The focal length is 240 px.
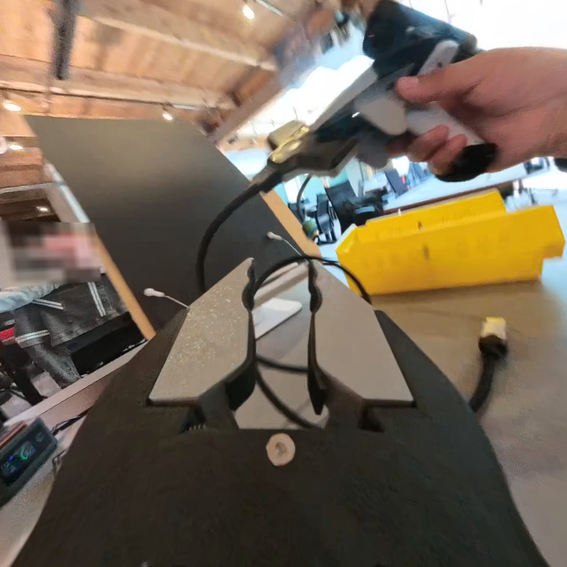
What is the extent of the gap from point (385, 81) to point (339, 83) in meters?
5.236

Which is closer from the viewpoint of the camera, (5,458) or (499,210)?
(5,458)

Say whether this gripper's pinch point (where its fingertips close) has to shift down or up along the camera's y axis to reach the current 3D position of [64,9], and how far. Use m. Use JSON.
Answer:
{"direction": "up", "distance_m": 2.342}

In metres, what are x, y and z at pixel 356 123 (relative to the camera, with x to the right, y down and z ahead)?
(0.065, -0.142, 0.211)

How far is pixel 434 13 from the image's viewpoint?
3.201 meters

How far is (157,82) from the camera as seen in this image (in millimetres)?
3873

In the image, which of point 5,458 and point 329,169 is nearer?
point 329,169

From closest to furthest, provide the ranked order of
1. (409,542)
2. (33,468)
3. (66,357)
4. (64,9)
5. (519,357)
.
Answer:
(409,542), (519,357), (33,468), (66,357), (64,9)

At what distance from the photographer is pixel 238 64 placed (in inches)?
164.11

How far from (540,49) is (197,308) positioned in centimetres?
29.1

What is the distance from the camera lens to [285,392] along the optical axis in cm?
27.9

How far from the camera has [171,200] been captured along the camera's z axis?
398 mm

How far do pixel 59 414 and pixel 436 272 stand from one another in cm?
65.1

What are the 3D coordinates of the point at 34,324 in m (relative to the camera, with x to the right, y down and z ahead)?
(-1.305, 0.213, 1.248)

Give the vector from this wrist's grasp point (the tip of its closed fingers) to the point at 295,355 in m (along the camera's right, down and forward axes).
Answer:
(0.018, 0.118, 0.188)

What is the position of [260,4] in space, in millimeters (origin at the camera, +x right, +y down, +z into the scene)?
(-303, -3689, 3147)

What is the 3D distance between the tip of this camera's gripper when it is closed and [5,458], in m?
0.376

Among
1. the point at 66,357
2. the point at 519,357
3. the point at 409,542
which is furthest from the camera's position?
the point at 66,357

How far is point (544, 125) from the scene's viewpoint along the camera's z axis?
182 mm

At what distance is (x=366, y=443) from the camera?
51 mm

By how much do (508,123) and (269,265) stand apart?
0.316 m

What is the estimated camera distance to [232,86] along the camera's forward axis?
4.748m

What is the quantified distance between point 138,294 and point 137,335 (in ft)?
5.771

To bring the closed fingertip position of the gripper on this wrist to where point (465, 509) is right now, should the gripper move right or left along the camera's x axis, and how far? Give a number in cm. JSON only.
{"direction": "right", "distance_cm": 3.3}

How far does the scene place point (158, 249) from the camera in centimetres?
34.4

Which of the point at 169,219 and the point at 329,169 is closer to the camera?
the point at 329,169

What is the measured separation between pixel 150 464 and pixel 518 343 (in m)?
0.330
